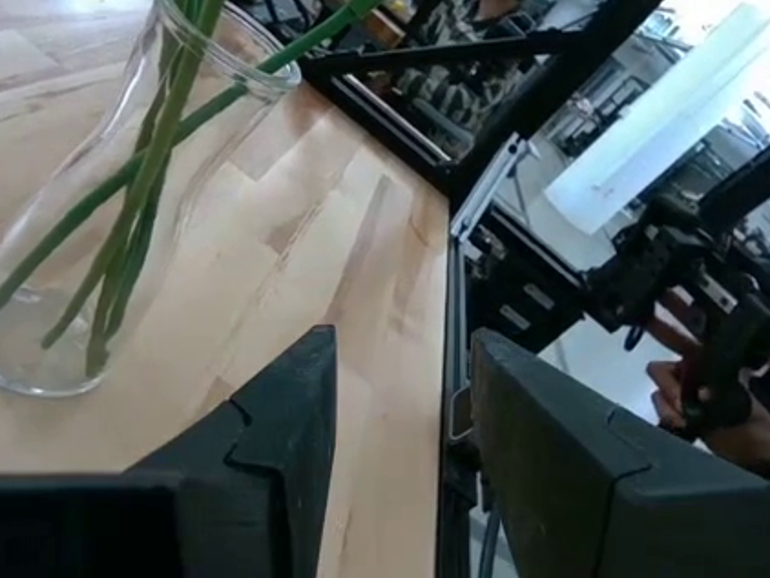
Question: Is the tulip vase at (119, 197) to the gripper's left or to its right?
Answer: Left, judging by the image.

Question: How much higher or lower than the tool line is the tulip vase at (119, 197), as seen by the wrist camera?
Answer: Jog 1.0 centimeters up.

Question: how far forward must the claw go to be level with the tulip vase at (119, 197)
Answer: 8.0 centimeters from the fingertips.

